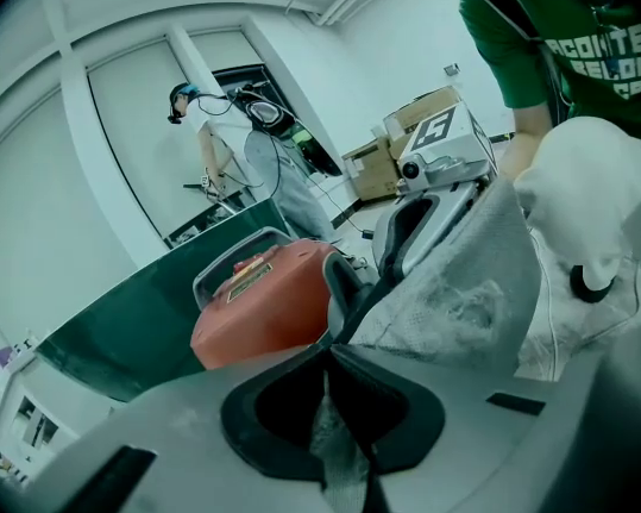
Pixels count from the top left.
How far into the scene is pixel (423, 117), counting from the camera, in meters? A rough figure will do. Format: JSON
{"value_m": 0.91}
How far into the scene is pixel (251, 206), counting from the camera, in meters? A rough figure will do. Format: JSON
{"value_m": 0.64}
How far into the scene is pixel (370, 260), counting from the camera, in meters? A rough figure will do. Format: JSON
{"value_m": 0.93}
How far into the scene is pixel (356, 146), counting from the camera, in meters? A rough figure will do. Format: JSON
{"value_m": 1.76}
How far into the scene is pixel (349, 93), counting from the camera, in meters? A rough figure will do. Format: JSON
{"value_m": 1.71}
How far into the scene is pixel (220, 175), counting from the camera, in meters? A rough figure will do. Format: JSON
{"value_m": 1.23}
